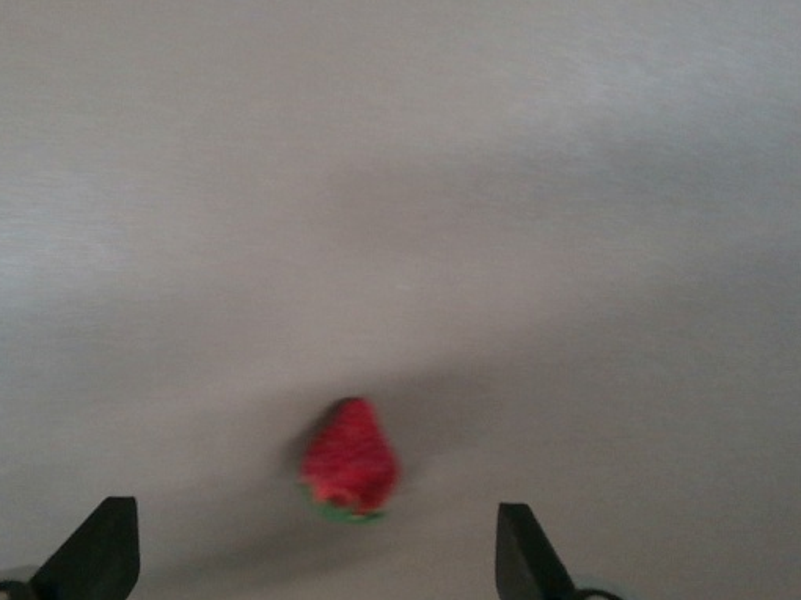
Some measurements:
Operator: How much jaw opening does the red strawberry require, in cm?
Robot: 3.0
Operator: What distance is the red strawberry from the camera at, in cm?
Robot: 18.8
